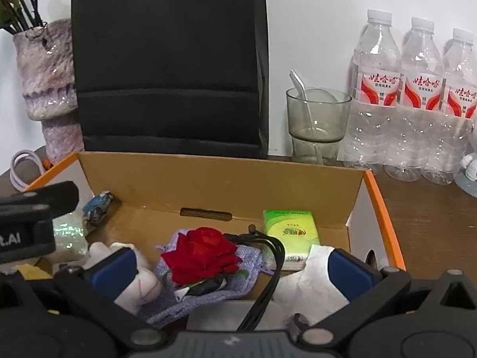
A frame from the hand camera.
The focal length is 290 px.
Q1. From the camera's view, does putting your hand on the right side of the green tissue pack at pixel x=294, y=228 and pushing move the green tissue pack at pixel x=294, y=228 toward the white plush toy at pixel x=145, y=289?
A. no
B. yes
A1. B. yes

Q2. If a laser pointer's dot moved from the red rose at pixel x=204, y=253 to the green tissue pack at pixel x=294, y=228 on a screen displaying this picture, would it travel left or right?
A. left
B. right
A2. B. right

